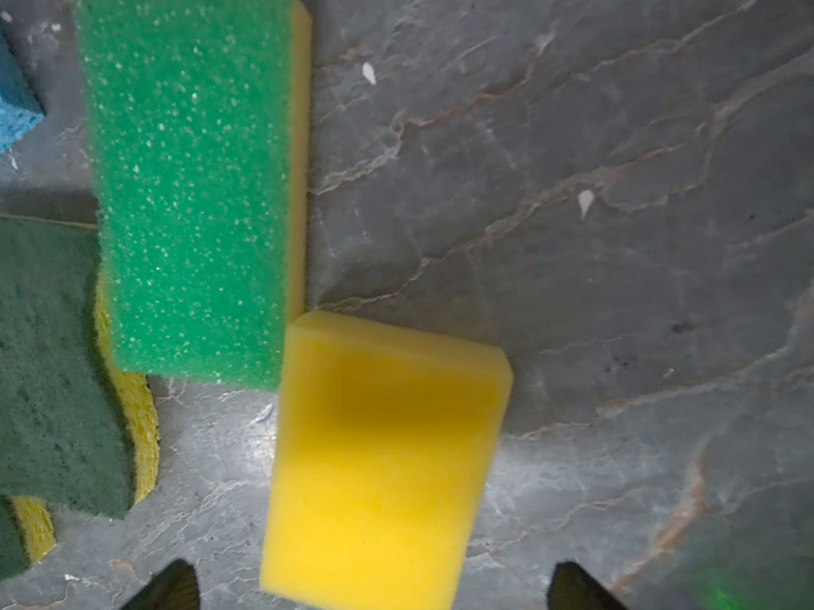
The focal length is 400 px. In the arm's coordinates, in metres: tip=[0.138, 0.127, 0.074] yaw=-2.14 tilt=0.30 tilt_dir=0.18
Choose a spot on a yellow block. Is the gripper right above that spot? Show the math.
Yellow block: at (394, 400)
Going straight down, the gripper lands at: (396, 481)
Offset right in the picture: about -0.001 m
Offset up in the picture: about 0.027 m
Picture right, in the arm's axes = (cos(yaw), sin(yaw)) = (cos(-2.14), sin(-2.14)) = (-0.539, -0.842)
Picture up, in the arm's axes = (-sin(yaw), cos(yaw)) = (0.842, -0.539)
Move = offset right * picture right + offset up * picture up = -0.001 * (-0.539, -0.842) + 0.027 * (0.842, -0.539) = (0.023, -0.014) m
New position = tip + move = (0.138, 0.127) + (0.023, -0.014) = (0.161, 0.113) m
Distance to move = sqrt(0.023^2 + (-0.014)^2) = 0.027 m
Lined up (within 0.02 m)? 0.027 >= 0.02, so no
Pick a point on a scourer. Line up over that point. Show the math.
Scourer: at (195, 63)
Going straight down, the gripper lands at: (396, 481)
Offset right in the picture: about -0.060 m
Offset up in the picture: about 0.120 m
Picture right, in the arm's axes = (cos(yaw), sin(yaw)) = (cos(-2.14), sin(-2.14)) = (-0.539, -0.842)
Picture up, in the arm's axes = (-sin(yaw), cos(yaw)) = (0.842, -0.539)
Move = offset right * picture right + offset up * picture up = -0.060 * (-0.539, -0.842) + 0.120 * (0.842, -0.539) = (0.133, -0.014) m
New position = tip + move = (0.138, 0.127) + (0.133, -0.014) = (0.271, 0.113) m
Distance to move = sqrt(0.133^2 + (-0.014)^2) = 0.134 m
Lined up before the move (within 0.02 m)? 0.134 >= 0.02, so no
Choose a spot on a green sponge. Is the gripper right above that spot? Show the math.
Green sponge: at (16, 269)
Going straight down, the gripper lands at: (396, 481)
Offset right in the picture: about -0.142 m
Offset up in the picture: about 0.064 m
Picture right, in the arm's axes = (cos(yaw), sin(yaw)) = (cos(-2.14), sin(-2.14)) = (-0.539, -0.842)
Picture up, in the arm's axes = (-sin(yaw), cos(yaw)) = (0.842, -0.539)
Move = offset right * picture right + offset up * picture up = -0.142 * (-0.539, -0.842) + 0.064 * (0.842, -0.539) = (0.130, 0.085) m
New position = tip + move = (0.138, 0.127) + (0.130, 0.085) = (0.268, 0.212) m
Distance to move = sqrt(0.130^2 + 0.085^2) = 0.155 m
Lined up (within 0.02 m)? 0.155 >= 0.02, so no
